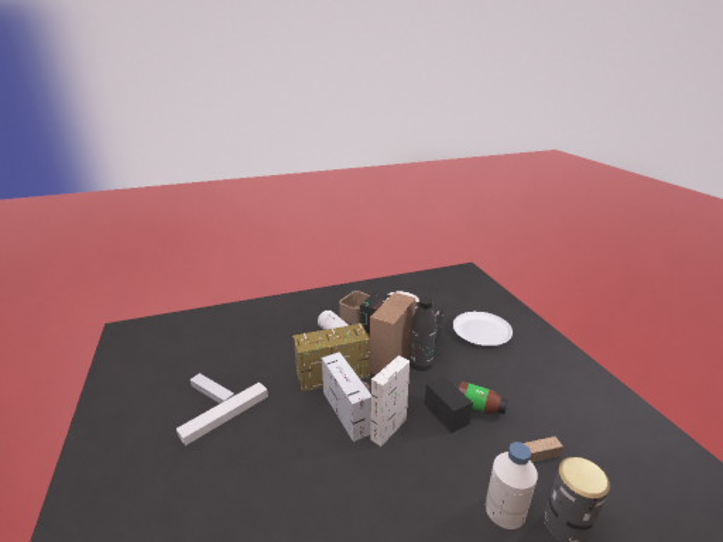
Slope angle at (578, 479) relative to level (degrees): 1
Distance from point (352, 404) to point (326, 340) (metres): 0.18
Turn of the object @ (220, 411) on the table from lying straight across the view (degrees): 44
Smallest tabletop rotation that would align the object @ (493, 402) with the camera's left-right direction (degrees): 26
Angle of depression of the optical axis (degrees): 28
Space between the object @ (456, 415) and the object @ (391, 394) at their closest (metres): 0.06
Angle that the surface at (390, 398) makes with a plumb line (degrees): 0
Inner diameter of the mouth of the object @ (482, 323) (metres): 0.14
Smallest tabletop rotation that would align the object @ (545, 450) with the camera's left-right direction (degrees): 13
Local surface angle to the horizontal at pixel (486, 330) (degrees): 0
